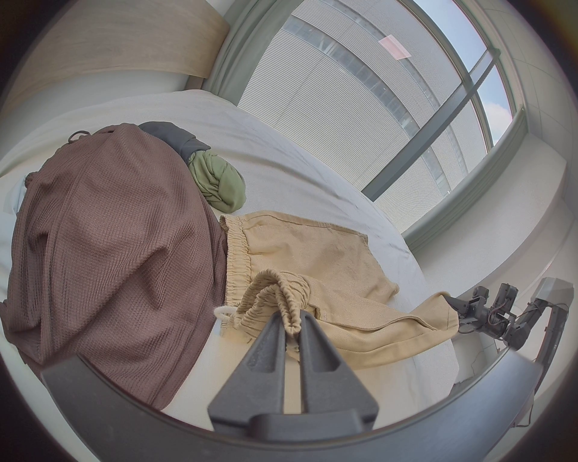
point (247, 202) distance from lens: 0.29 metres
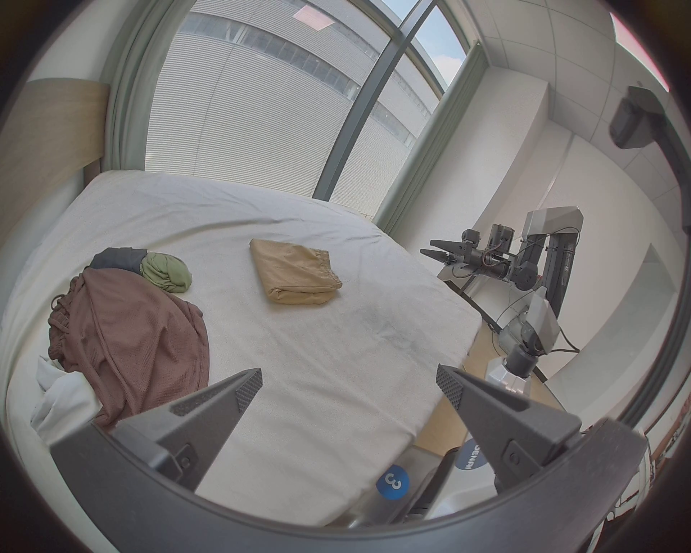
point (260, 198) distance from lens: 0.94 metres
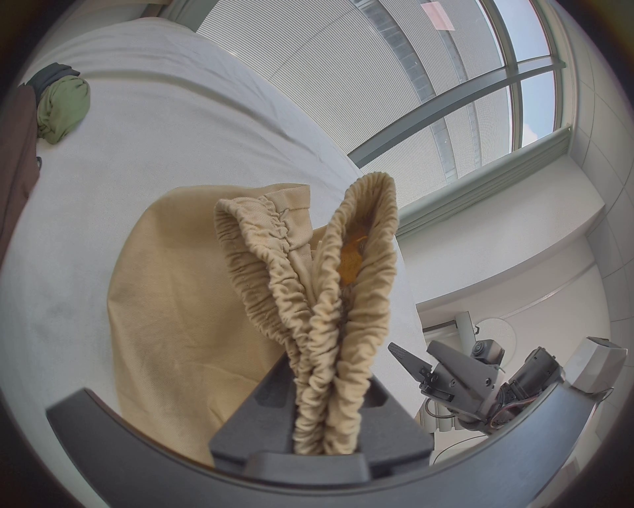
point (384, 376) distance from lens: 0.35 metres
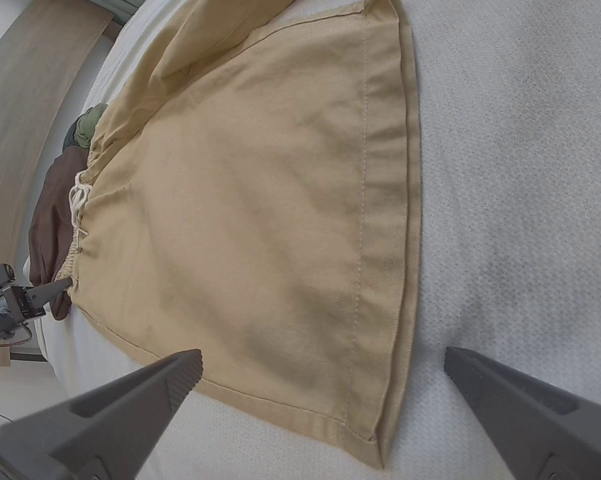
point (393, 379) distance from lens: 0.09 metres
